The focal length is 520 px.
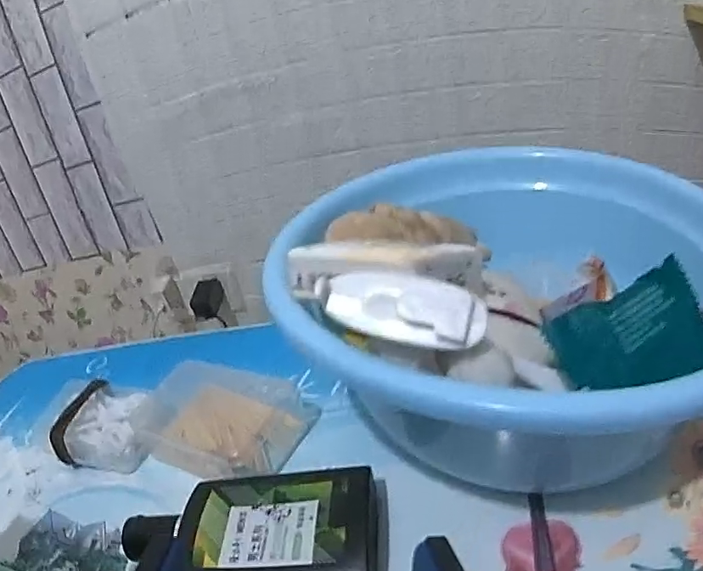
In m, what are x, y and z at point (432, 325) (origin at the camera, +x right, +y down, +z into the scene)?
(0.025, 0.012, 0.159)

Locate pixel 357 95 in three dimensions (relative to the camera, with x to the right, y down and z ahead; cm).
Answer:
(1.3, -27.7, 72.2)

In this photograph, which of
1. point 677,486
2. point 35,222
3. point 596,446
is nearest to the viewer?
point 596,446

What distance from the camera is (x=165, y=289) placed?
2.987 ft

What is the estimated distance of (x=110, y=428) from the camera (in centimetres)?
28.3

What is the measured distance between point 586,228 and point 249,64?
566mm

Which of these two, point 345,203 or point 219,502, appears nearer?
point 219,502

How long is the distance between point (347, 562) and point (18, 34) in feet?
3.028

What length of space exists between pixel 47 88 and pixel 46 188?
200 mm

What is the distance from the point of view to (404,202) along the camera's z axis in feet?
1.110

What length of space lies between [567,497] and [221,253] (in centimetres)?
77.1

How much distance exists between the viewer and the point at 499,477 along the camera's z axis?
20.1 centimetres

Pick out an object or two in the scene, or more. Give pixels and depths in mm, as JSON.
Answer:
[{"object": "black bottle", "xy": [284, 534], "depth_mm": 196}, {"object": "blue basin", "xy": [526, 423], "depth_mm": 138}]

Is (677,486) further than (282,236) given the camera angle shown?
No

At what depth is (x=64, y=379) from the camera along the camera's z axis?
38.7 cm

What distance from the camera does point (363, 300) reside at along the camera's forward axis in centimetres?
16.8

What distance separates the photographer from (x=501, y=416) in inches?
5.54

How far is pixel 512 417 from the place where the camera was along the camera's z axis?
0.139 metres
